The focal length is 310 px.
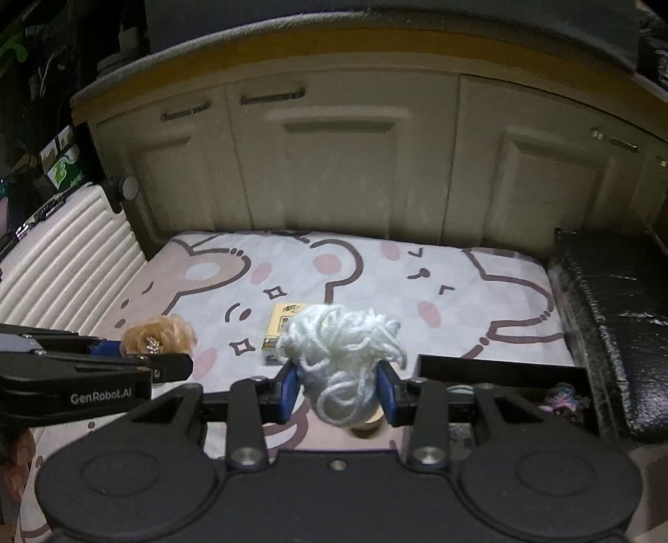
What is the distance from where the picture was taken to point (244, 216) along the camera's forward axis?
1.755ft

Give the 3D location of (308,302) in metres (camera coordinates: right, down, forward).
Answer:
(-0.042, 0.003, 0.436)

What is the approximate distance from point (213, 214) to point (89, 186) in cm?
26.6

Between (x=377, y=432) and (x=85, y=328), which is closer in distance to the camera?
(x=377, y=432)

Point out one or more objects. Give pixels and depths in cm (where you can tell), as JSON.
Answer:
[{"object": "black ledge", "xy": [618, 313]}, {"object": "black box", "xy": [501, 367], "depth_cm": 28.6}, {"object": "flower", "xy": [159, 334]}]

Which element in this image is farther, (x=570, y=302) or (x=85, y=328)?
(x=85, y=328)

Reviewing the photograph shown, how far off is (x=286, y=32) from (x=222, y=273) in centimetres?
38.4

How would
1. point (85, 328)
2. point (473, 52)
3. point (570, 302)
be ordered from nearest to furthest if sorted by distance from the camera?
point (473, 52) < point (570, 302) < point (85, 328)

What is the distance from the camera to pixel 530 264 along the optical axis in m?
0.469

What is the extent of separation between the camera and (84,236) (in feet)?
1.335

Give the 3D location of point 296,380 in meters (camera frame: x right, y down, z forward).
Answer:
(-0.017, 0.032, 0.123)

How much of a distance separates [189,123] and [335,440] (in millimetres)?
502

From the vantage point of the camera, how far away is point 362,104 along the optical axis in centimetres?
38.1

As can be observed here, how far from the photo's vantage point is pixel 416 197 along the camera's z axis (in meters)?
0.480

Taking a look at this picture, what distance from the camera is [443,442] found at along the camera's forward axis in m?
0.061

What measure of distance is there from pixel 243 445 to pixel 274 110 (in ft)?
1.515

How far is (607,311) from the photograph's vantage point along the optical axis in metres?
0.292

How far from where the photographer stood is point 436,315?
16.04 inches
